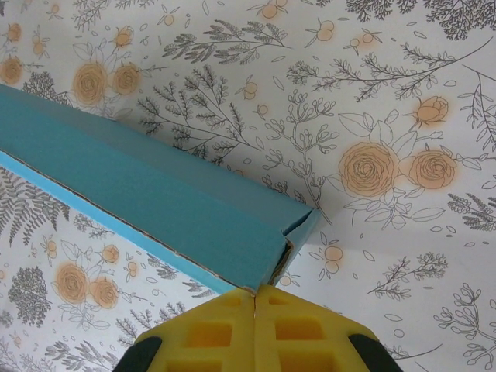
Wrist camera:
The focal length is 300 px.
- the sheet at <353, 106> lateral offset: right: 2.9 inches
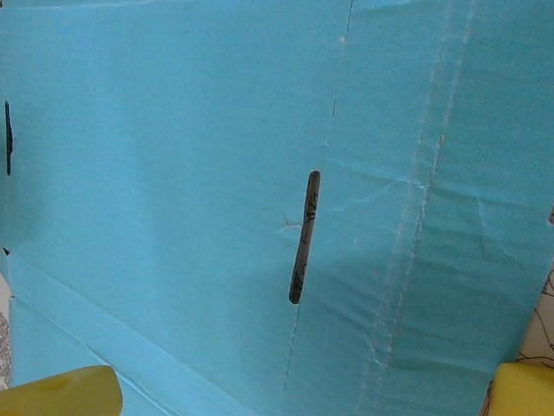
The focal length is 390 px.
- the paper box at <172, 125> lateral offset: left: 2.0 inches
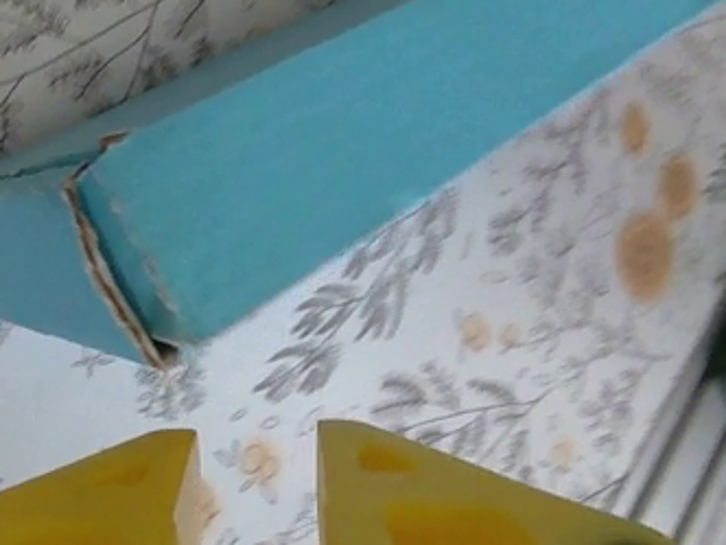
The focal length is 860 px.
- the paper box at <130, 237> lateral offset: left: 0.6 inches
